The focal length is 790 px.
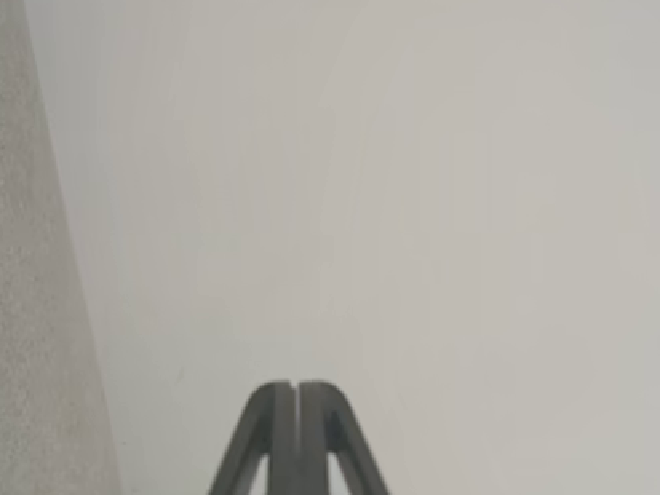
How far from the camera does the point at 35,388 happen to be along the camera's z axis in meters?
0.355

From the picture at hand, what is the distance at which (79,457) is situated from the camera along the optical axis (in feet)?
1.362

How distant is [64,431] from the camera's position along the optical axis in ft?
1.275

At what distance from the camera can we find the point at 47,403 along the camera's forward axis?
0.366 m

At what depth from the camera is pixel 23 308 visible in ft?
1.126
